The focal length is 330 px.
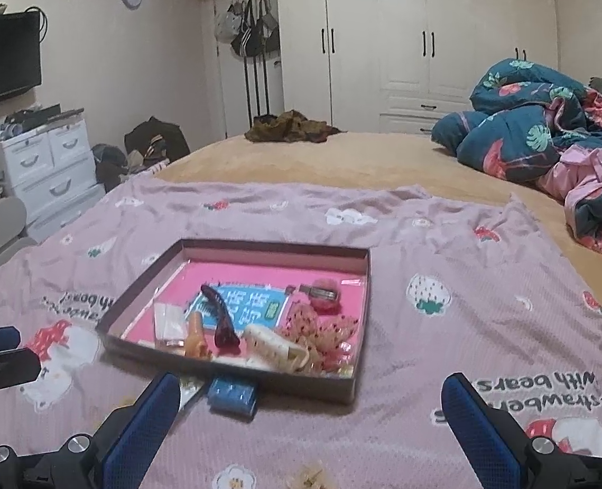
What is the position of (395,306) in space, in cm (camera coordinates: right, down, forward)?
(11.5, 7.3, 37.9)

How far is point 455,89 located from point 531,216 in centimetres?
216.8

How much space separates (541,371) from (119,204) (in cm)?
95.5

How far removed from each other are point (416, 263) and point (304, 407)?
0.276 meters

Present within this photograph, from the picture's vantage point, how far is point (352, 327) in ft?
1.017

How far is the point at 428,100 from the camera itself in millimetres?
2331

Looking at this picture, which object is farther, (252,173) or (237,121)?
(237,121)

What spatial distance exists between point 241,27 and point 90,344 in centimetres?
347.9

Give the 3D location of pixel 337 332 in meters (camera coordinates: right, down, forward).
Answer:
(0.035, 0.085, 0.306)

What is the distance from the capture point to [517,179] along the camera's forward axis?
35.61 inches

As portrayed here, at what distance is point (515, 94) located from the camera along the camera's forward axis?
947mm

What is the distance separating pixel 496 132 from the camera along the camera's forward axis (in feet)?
3.140

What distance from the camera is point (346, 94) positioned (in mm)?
2484

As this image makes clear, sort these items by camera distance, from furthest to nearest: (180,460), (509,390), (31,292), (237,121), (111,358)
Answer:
(237,121), (31,292), (111,358), (509,390), (180,460)

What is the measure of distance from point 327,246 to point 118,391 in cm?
33.2

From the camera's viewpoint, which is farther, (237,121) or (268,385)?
(237,121)

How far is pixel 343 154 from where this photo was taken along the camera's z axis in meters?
1.192

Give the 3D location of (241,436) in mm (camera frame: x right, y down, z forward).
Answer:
(-54, 165, 244)

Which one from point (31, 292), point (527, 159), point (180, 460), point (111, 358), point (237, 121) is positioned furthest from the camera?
point (237, 121)

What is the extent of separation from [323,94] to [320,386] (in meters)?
2.656

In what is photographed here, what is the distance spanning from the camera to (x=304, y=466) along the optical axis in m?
0.213

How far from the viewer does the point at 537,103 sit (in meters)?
0.852

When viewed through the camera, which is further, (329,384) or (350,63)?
(350,63)
